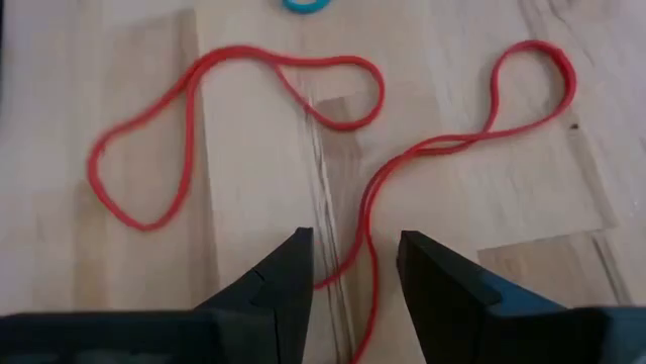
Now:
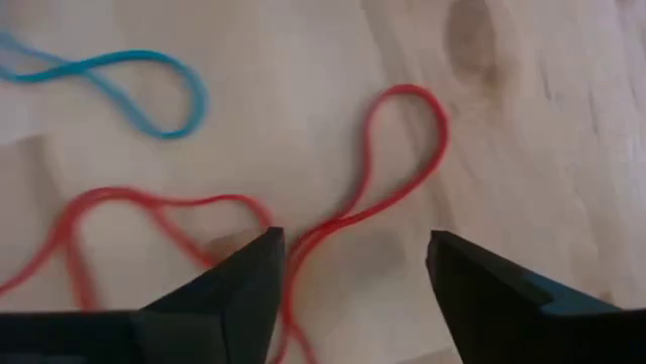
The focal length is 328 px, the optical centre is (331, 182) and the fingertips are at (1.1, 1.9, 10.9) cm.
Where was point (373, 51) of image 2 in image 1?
out of view
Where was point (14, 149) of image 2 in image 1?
[170, 18]
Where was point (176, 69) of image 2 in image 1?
out of view
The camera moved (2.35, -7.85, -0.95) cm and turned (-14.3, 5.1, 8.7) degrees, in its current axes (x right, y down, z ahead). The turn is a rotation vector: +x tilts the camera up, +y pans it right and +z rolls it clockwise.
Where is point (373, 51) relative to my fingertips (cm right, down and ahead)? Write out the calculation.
Same point in image 1: out of view, so can't triangulate
Depth by eye ≈ 10.9 cm
Right of the camera = (x − centre x) × depth / focal length = (373 − 331) × 10.9 / 328 = 1.4 cm
Down from the camera = (y − centre y) × depth / focal length = (51 − 182) × 10.9 / 328 = -4.4 cm
From the fingertips = (right, down, depth) − fingertips = (1.4, -4.4, 10.9) − (1.1, 1.9, 10.9) = (0.3, -6.3, 0.0) cm
Between the fingers? no
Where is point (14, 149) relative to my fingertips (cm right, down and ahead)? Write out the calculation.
Same point in image 1: (170, 18)
Lens distortion: small
With the camera's turn undone = (170, 18) rotated by (14.3, -5.1, -8.7) degrees = (63, -78)
Parallax in y = -78 − 149 = -227 px
Pixels from centre = -78 − 182 = -260 px
Depth = (focal length × move down − pixels from centre × move ahead) / parallax = (328 × (-7.85) − (-260) × (-0.95)) / (-227) = (-2574.8 − 247) / (-227) = -2821.8 / (-227) = 12.4 cm
Right of the camera ≈ -12.2 cm
Down from the camera ≈ -1.3 cm
From the fingertips = (right, down, depth) − fingertips = (-12.2, -1.3, 12.4) − (1.1, 1.9, 10.9) = (-13.3, -3.2, 1.5) cm
Between the fingers? no
